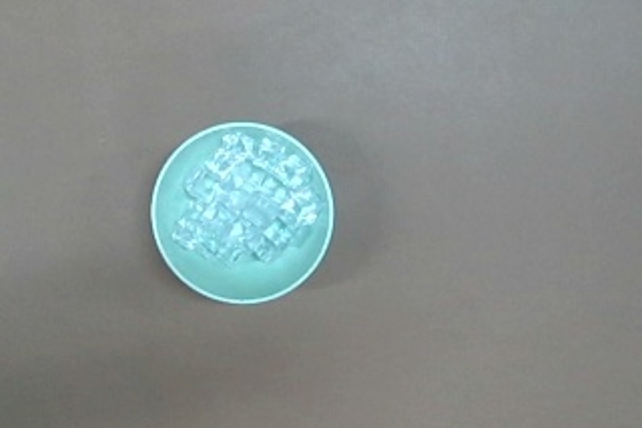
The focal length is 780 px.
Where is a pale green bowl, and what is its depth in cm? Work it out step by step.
Position in the image: (249, 282)
Endpoints: (151, 214), (332, 214)
Span in pixels = 332 - 151 = 181 px
Real span ≈ 13.7 cm
Depth = focal length * real span / span in pixels = 780 * 13.7 / 181 = 59.0 cm
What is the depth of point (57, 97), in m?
0.61
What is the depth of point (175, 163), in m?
0.59
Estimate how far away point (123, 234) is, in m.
0.63
